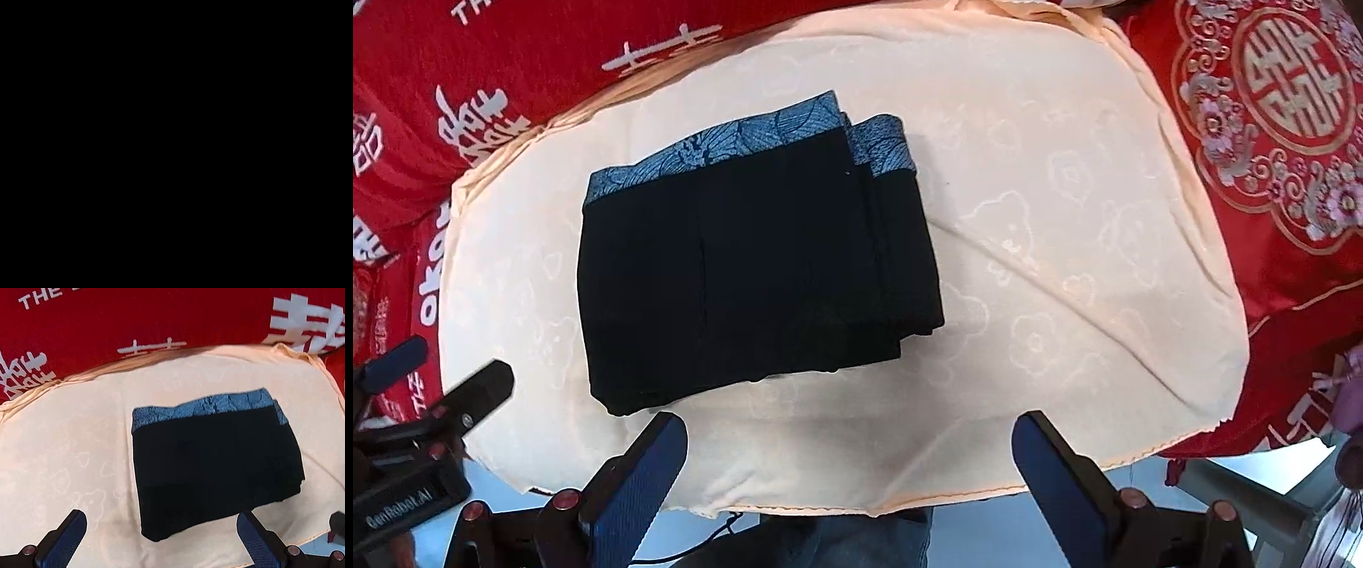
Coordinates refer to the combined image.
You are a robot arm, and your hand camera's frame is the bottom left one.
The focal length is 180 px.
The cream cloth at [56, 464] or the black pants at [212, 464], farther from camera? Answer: cream cloth
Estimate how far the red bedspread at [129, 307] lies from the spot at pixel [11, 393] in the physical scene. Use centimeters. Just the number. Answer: 37.4
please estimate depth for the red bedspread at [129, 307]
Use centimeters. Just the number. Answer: 28.8
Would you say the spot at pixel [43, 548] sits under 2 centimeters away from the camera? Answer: No.
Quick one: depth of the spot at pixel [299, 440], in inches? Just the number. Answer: 12.6
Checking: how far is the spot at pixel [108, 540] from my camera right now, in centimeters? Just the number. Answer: 27.8
